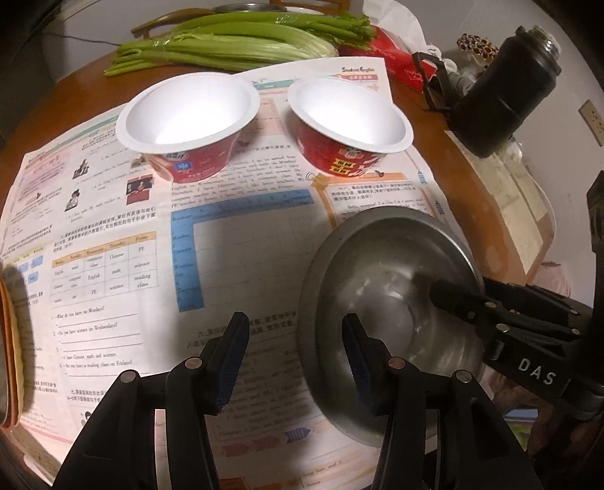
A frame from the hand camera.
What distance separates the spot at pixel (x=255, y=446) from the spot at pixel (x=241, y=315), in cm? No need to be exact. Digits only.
9
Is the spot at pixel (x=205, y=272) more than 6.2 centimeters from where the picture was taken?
Yes.
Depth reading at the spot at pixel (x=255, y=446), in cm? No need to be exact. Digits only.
11
